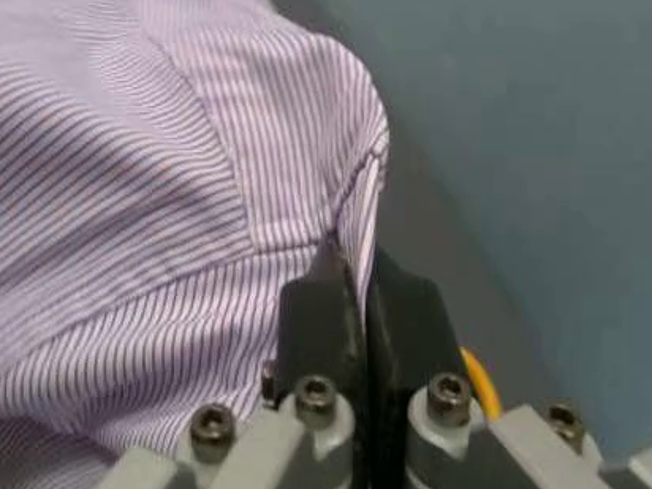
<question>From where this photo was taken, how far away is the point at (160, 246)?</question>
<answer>15.4 centimetres</answer>
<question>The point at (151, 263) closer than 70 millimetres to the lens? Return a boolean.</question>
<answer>false</answer>
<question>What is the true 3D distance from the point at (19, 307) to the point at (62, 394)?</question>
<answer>2.5 centimetres</answer>
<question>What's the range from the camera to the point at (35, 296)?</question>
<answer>15.0 centimetres</answer>
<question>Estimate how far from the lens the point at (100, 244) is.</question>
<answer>15.3 centimetres</answer>
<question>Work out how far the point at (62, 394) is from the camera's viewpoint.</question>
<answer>14.3 centimetres</answer>
